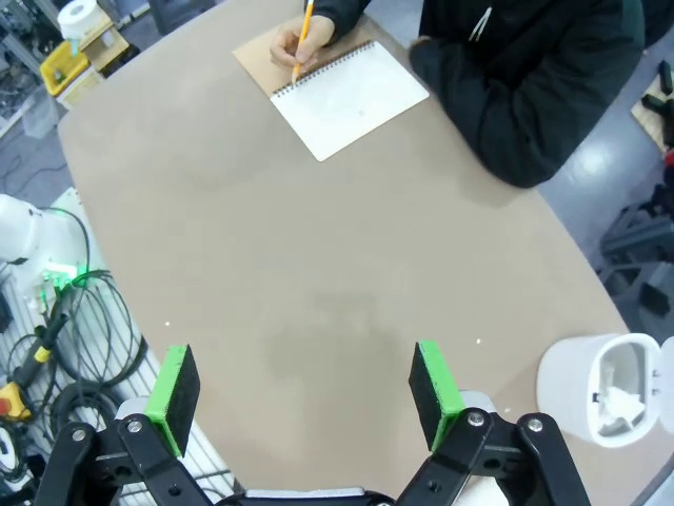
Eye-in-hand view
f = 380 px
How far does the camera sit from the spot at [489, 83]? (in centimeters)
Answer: 49.2
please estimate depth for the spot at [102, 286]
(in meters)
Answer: 0.654
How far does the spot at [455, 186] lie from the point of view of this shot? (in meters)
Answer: 0.521
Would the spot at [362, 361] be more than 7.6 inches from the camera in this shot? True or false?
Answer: True.
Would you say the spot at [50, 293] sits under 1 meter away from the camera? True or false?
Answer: True.
